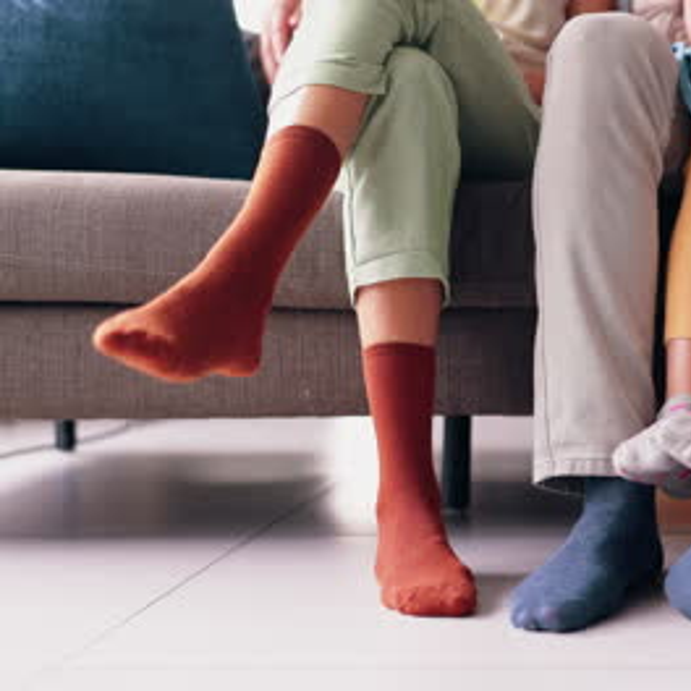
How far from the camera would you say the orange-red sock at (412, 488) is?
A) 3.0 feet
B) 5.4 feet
B
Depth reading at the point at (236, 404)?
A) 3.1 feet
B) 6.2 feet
B
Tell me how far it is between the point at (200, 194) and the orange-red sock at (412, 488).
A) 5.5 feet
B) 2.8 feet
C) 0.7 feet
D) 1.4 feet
D
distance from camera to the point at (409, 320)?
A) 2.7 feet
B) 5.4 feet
B
